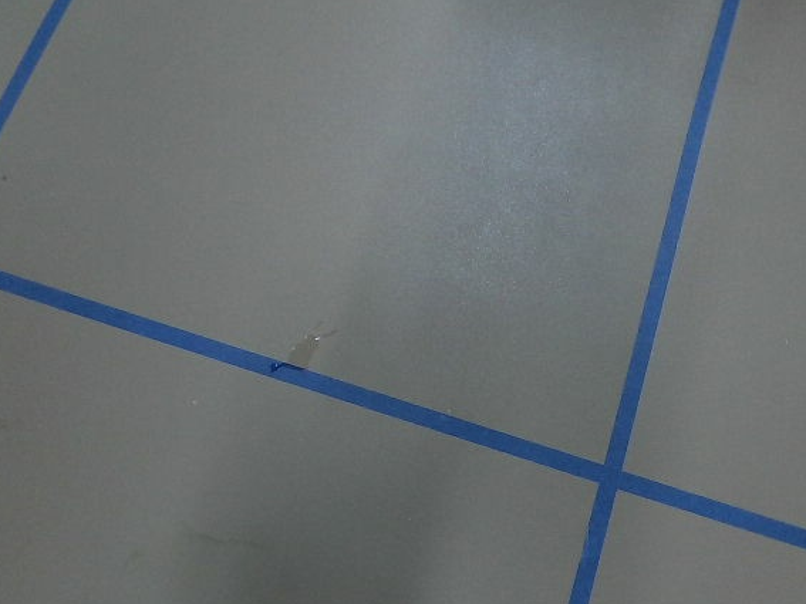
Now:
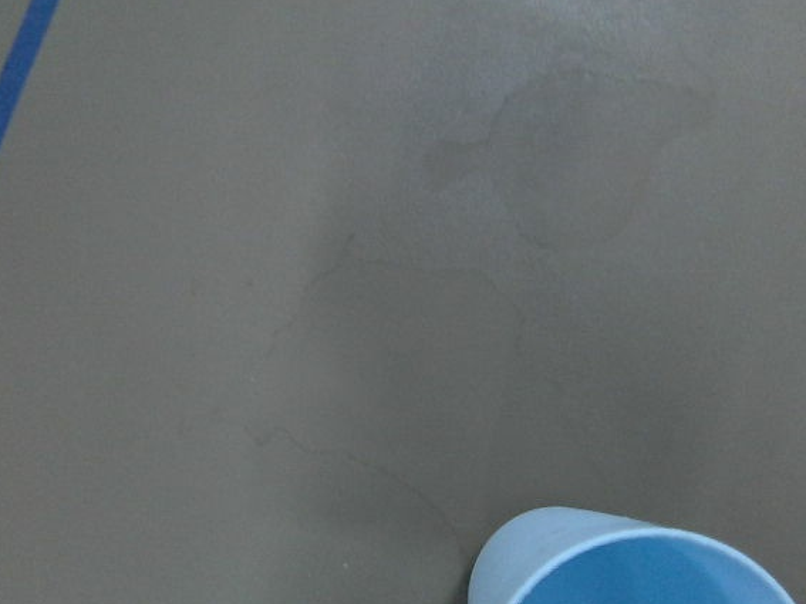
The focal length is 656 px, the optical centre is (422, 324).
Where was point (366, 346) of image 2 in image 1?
out of view
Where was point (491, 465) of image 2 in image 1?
out of view
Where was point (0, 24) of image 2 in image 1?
out of view
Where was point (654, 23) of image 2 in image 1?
[241, 448]
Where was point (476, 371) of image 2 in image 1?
out of view
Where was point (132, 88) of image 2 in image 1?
out of view
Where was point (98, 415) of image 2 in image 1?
out of view
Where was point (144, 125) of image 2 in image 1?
out of view
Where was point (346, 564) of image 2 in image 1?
out of view
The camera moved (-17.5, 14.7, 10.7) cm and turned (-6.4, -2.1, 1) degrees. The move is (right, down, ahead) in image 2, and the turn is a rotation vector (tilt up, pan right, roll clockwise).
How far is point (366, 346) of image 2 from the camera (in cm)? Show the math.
Match in image 1: out of view, so can't triangulate
Depth by eye ≈ 24.2 cm
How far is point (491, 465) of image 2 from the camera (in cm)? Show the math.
Match in image 1: out of view, so can't triangulate
Depth by eye ≈ 23.8 cm
